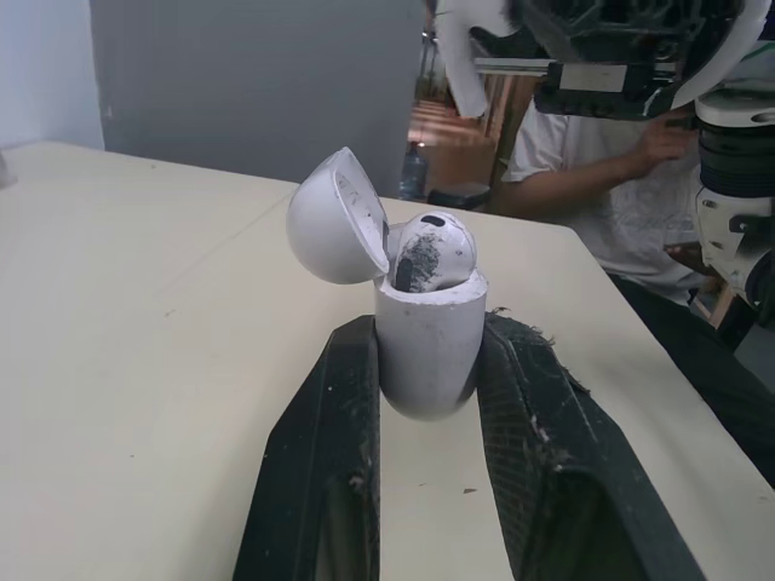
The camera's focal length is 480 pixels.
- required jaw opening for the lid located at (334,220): 18 mm
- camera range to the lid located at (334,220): 76 mm
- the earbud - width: 13 mm
